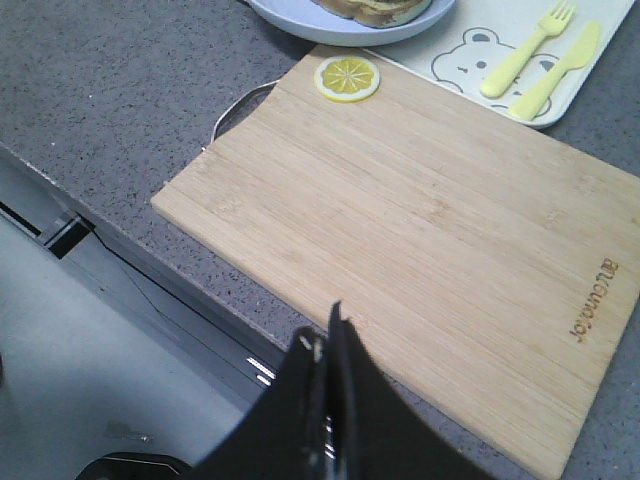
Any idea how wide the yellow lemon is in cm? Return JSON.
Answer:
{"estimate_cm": 5.8}
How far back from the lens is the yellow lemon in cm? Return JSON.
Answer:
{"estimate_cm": 44.2}
